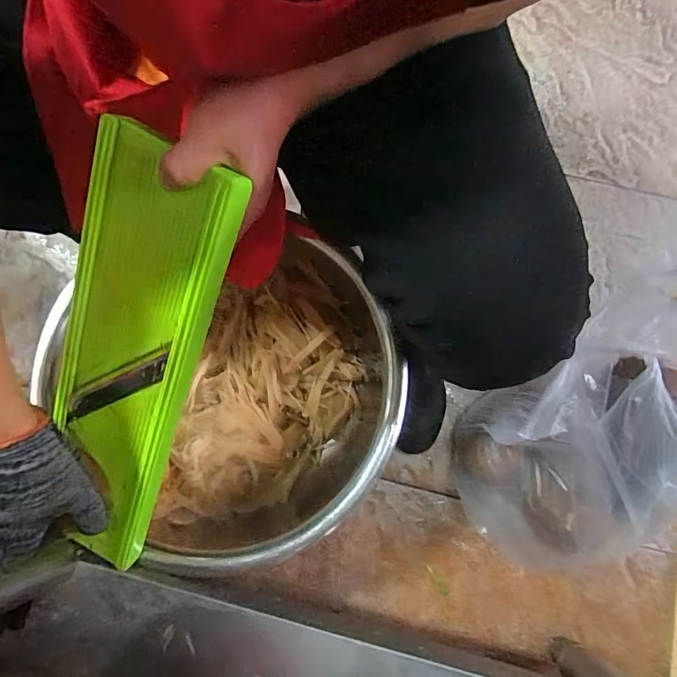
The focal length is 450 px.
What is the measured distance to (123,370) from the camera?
395 millimetres

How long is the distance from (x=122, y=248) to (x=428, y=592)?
61.5 centimetres

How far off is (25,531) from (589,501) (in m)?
0.55

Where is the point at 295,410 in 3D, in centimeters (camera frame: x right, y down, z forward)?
(-6.5, 11.0, 67.7)

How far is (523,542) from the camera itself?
56.7 cm

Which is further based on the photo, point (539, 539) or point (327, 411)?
point (327, 411)

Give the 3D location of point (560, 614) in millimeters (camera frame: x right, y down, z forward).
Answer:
(314, 390, 631)

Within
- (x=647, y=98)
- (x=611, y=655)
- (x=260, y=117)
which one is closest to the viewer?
(x=260, y=117)

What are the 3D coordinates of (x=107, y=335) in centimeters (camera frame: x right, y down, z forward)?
(-20.1, -0.2, 38.8)

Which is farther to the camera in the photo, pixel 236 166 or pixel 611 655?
pixel 611 655

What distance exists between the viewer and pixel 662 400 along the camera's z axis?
0.43m

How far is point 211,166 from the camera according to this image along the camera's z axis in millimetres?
303

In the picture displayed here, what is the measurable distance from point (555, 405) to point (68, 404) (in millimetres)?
498

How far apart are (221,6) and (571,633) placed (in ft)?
2.62

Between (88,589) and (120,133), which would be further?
(88,589)

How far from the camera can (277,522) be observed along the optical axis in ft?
2.10

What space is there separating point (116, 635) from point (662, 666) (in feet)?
2.27

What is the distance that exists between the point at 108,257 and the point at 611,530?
56.7 cm

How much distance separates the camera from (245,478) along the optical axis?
646 millimetres

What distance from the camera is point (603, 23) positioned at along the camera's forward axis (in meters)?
0.94

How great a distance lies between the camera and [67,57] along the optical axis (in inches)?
14.83

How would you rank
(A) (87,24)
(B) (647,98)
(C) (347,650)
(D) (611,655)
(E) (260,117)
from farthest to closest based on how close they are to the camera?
(B) (647,98)
(D) (611,655)
(C) (347,650)
(A) (87,24)
(E) (260,117)

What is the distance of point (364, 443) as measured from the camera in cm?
66.9
